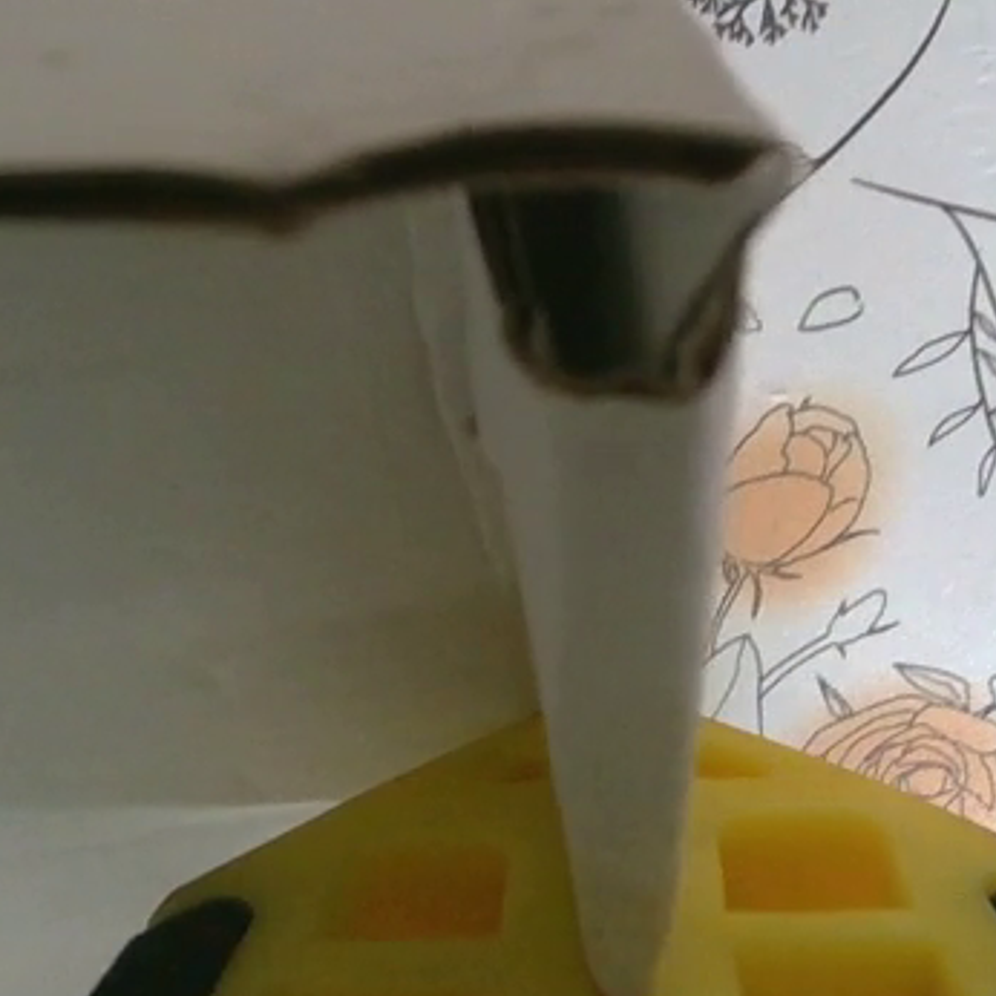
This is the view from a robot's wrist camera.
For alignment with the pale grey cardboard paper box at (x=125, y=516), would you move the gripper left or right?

left

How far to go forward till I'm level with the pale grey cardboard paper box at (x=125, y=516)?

around 2.0 centimeters

